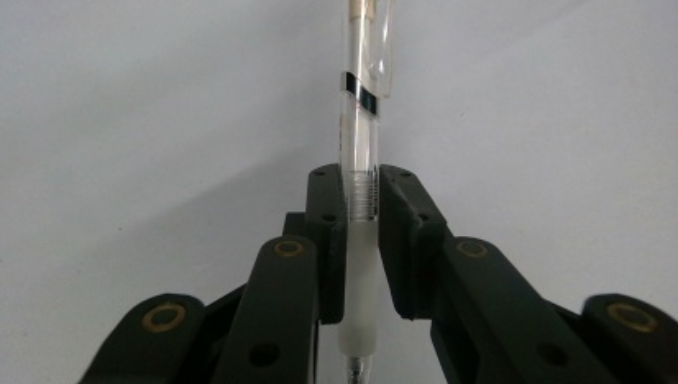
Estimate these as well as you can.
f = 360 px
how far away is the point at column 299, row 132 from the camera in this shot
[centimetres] About 14 centimetres
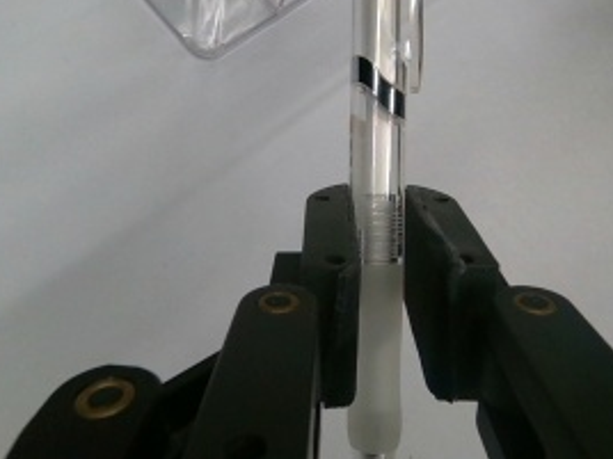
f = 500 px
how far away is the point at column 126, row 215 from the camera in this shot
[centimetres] About 19 centimetres
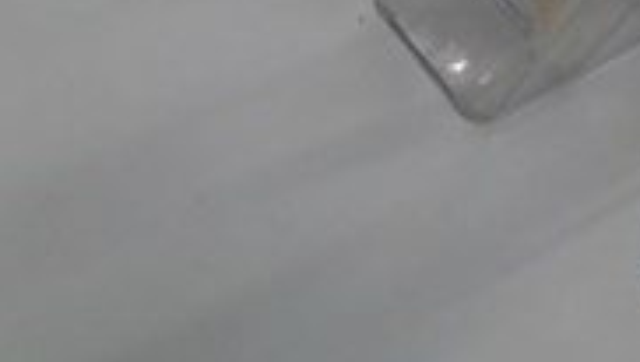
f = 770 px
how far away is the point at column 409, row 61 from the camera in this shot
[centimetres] About 25 centimetres
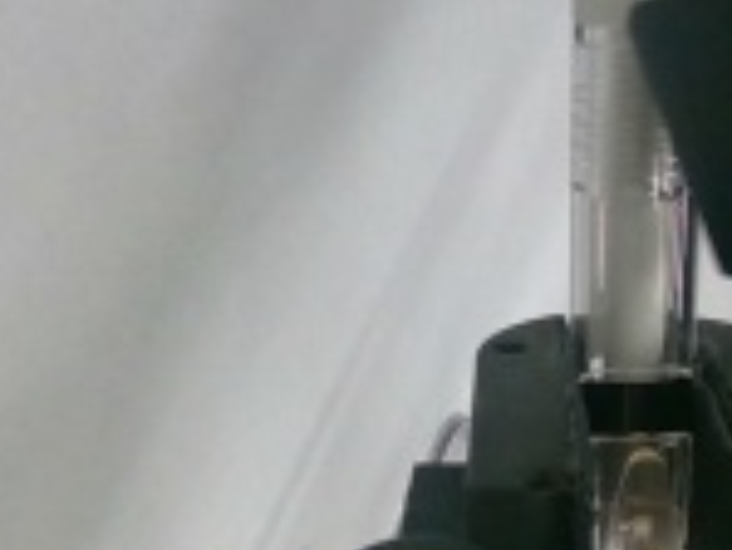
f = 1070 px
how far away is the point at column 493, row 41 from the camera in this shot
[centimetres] About 23 centimetres
